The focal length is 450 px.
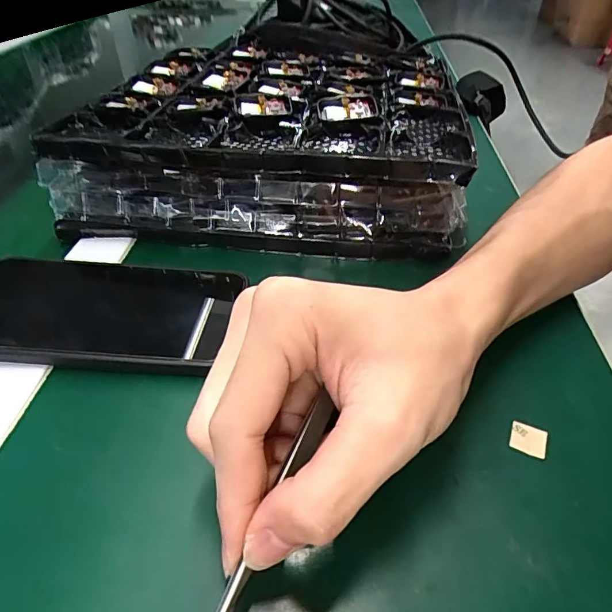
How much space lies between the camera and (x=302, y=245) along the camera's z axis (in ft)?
1.032

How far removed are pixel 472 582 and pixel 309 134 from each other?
26.9 centimetres

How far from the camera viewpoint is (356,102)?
33.0 cm

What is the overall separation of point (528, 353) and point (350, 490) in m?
0.167

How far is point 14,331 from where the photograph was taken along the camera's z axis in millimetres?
243

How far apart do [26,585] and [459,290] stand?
0.684 feet

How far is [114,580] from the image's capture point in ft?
0.561

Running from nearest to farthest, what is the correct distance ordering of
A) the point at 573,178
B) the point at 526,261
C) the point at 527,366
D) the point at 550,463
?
the point at 550,463 < the point at 526,261 < the point at 527,366 < the point at 573,178

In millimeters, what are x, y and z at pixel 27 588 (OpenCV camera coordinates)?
(-103, 104, 167)

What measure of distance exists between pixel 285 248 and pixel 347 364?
16.9cm

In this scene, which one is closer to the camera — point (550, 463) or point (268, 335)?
point (268, 335)

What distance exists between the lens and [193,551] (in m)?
0.179

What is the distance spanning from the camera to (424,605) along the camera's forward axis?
0.164 metres

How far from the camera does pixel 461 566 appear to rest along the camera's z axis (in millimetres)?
173

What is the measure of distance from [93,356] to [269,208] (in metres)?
0.141

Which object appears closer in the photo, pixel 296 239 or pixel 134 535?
pixel 134 535

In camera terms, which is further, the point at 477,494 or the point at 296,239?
the point at 296,239

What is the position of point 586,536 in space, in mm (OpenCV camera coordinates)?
(112, 92, 182)

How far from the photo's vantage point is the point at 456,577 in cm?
17.0

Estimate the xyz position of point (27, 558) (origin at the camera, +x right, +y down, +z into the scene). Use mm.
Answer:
(-107, 97, 175)

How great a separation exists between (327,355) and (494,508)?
0.332ft

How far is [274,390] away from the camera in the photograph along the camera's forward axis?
0.152 m

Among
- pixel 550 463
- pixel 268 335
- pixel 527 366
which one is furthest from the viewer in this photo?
pixel 527 366
